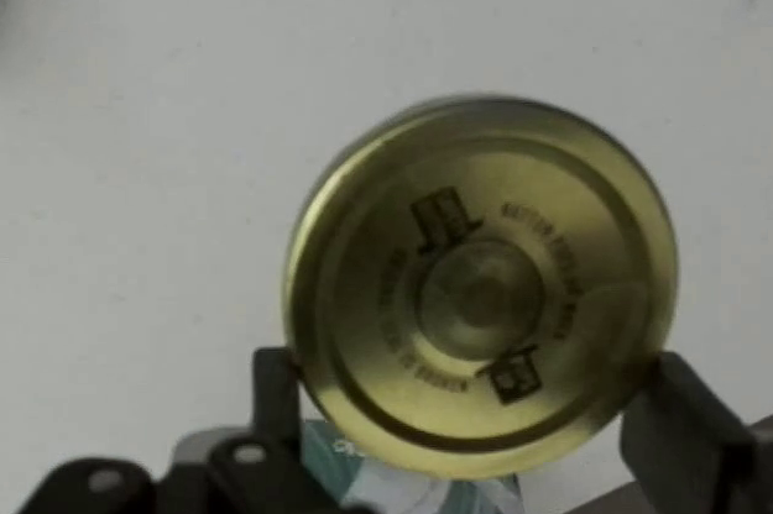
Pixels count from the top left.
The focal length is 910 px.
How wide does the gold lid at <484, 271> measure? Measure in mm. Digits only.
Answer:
66
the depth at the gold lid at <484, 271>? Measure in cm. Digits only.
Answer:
15.2
